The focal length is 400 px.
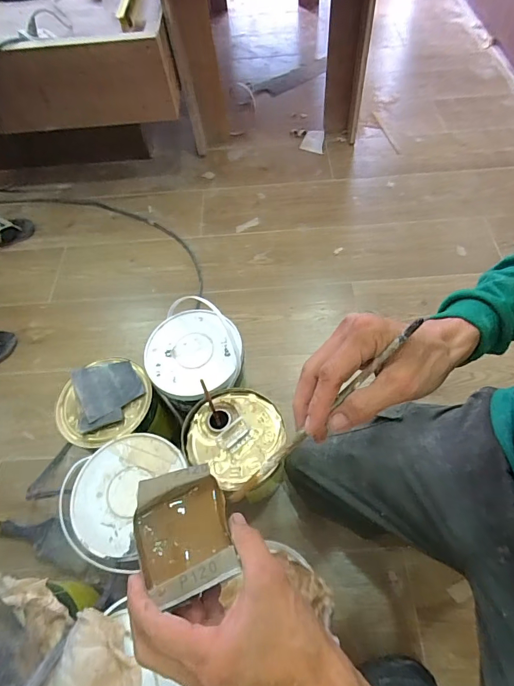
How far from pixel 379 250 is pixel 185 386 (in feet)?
2.271

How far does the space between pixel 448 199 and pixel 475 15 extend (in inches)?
51.69

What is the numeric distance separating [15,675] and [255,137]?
143.3 centimetres

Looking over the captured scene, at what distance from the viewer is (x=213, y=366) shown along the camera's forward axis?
2.297ft

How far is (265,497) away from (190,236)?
752 mm

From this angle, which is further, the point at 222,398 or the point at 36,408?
the point at 36,408

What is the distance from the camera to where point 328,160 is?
4.162 feet

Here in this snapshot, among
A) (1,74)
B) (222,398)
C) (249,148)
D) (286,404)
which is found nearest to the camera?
(222,398)

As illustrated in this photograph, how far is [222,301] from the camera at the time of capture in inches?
40.47

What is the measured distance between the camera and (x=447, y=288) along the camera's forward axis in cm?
98.0

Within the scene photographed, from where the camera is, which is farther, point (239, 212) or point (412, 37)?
point (412, 37)

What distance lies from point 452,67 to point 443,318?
173.9cm

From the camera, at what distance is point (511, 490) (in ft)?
1.423

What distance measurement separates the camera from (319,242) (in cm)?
111.0

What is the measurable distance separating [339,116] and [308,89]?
1.101ft

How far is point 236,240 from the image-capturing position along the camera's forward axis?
1139 millimetres

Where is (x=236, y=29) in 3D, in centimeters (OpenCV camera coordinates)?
(-9.2, -149.6, 184.5)

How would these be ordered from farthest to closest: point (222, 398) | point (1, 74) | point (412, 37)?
point (412, 37) > point (1, 74) > point (222, 398)

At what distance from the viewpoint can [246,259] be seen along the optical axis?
1.099 m

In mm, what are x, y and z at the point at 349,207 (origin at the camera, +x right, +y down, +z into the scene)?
(280, -411, 1174)

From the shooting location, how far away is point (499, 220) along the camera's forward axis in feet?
3.567

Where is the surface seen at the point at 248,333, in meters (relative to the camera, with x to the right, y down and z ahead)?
(-0.019, -0.024, 0.973)
